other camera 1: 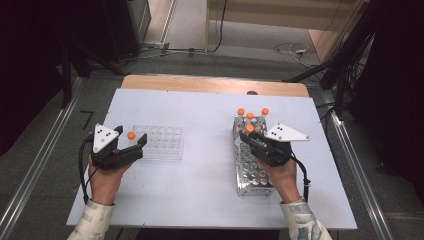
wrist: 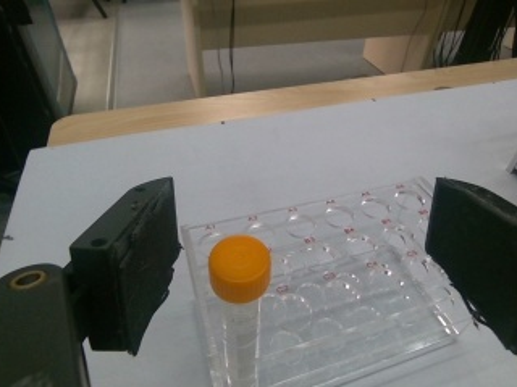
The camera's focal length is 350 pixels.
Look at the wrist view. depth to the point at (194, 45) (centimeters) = 153.7
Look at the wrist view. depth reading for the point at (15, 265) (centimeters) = 25.8
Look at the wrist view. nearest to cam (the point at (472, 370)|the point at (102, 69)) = point at (472, 370)
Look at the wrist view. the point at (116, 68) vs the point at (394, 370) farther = point at (116, 68)
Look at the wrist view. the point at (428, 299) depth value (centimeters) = 16.6
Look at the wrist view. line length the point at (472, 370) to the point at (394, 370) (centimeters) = 4.7
